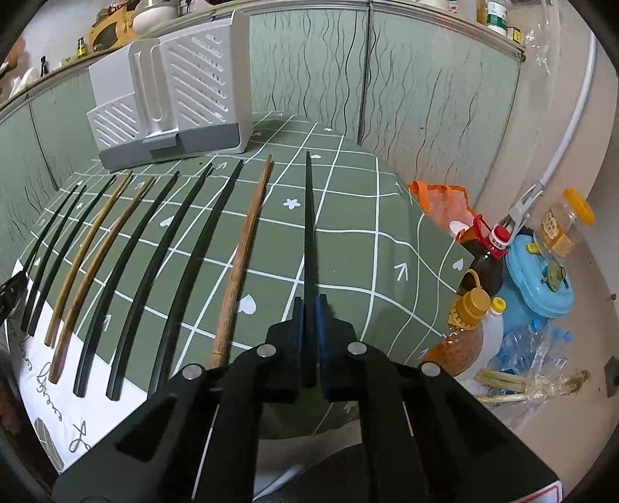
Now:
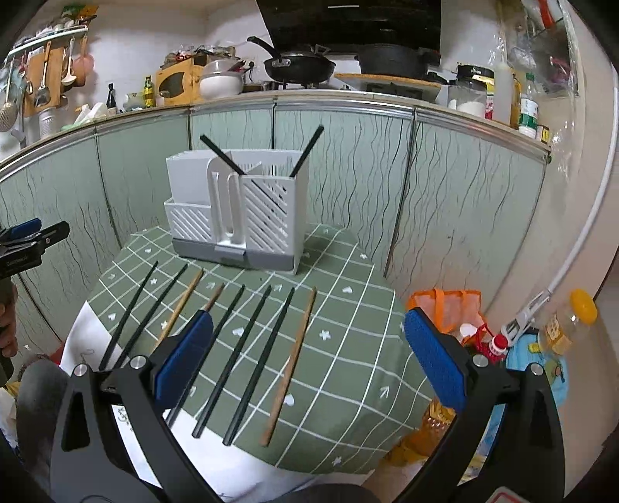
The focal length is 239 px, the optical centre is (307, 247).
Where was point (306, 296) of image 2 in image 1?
[260, 167]
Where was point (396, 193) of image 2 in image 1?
[356, 84]
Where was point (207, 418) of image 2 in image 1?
[124, 361]
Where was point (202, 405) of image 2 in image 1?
[116, 341]
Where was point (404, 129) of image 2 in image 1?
[359, 20]
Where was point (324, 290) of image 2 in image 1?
[284, 160]
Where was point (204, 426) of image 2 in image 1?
[123, 377]
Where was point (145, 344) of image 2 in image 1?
[62, 276]
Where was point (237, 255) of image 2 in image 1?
[168, 140]
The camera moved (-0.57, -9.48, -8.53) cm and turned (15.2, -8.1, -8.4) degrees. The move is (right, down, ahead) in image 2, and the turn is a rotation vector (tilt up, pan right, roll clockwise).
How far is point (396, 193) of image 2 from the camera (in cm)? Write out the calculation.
Same point in image 1: (356, 84)
Lens distortion: too large to triangulate
Estimated depth ≈ 66.0 cm
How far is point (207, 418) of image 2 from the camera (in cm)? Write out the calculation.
Same point in image 1: (124, 361)
Lens distortion: too large to triangulate
Estimated depth ≈ 18.1 cm
